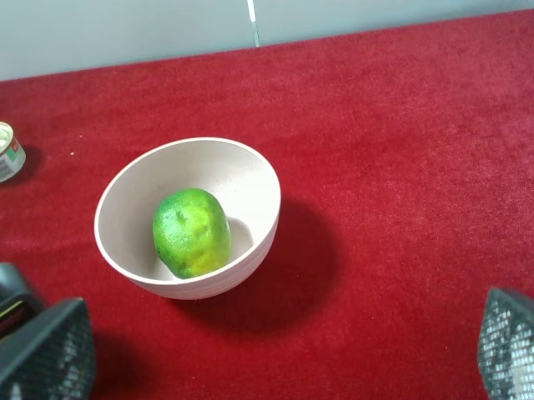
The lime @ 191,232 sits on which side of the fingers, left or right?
Left
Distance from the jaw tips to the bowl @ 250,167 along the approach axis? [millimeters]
321 mm
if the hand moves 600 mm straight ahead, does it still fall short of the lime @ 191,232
No
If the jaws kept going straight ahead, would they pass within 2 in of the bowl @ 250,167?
No
